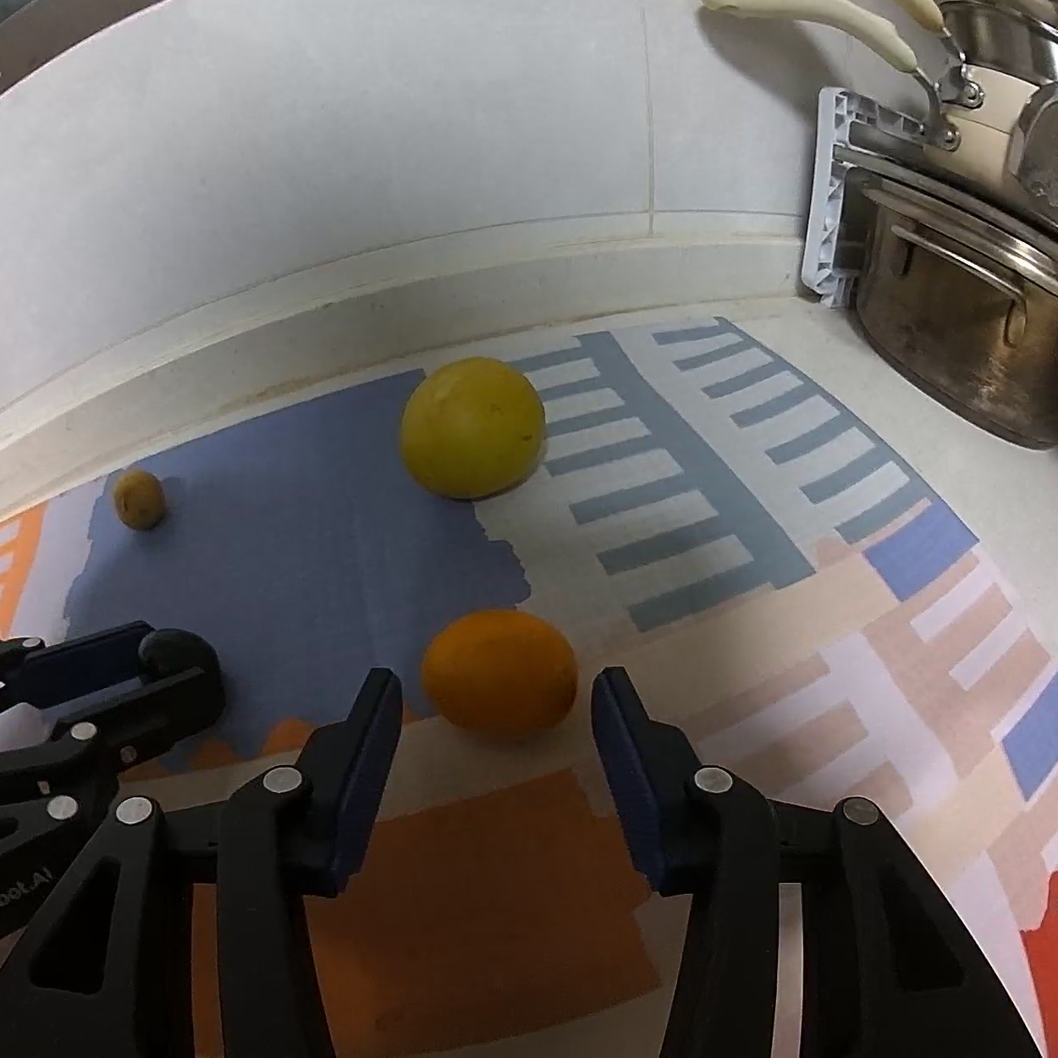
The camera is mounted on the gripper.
- Give your best guess for how wide the lemon located at (x=471, y=429) is. Tell me briefly.
- About 1.9 inches.
- Any idea how wide the orange located at (x=499, y=674) is? Tell me briefly.
- About 1.4 inches across.
- Distance from camera: which is greater, the orange located at (x=499, y=674) or the lemon located at (x=471, y=429)? Answer in a sentence.
- The lemon is further.
